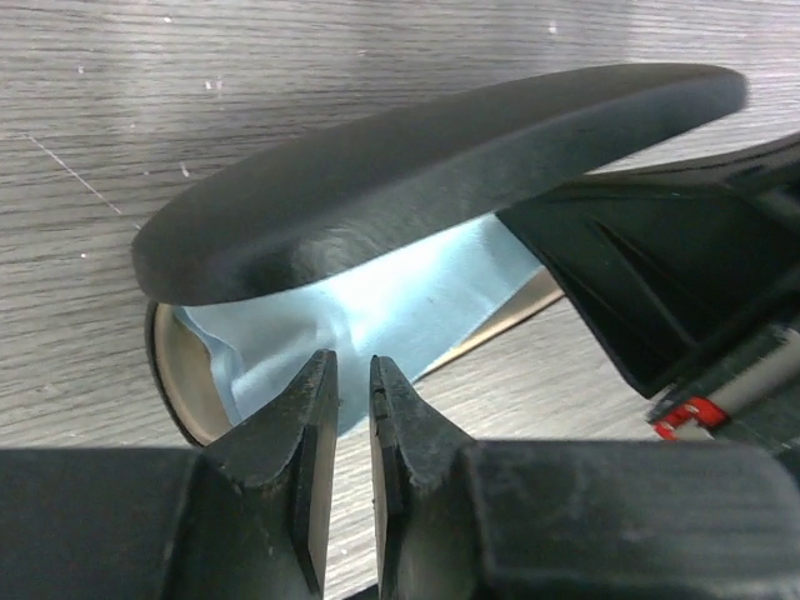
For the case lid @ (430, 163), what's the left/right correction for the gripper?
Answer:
right 1.4 cm
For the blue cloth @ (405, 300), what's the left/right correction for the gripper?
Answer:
right 1.7 cm
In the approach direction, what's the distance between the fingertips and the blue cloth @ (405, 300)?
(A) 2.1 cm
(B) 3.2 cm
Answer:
(B) 3.2 cm
